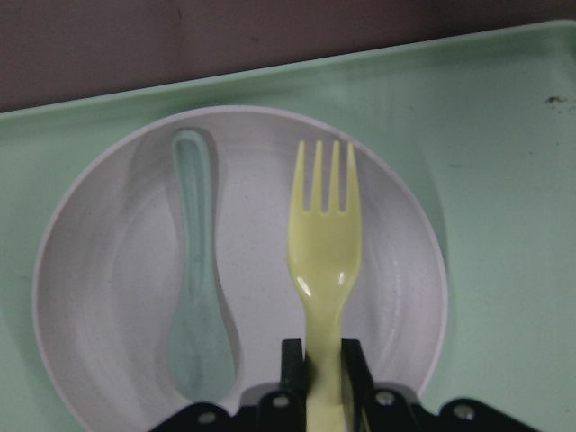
deeper of pixel (125, 92) and pixel (509, 404):
pixel (509, 404)
nearer item, pixel (403, 206) vs pixel (192, 418):
pixel (192, 418)
pixel (538, 256) depth (from camera) (centimetres):
22.8
distance camera to pixel (558, 216) (centimetres):
22.5
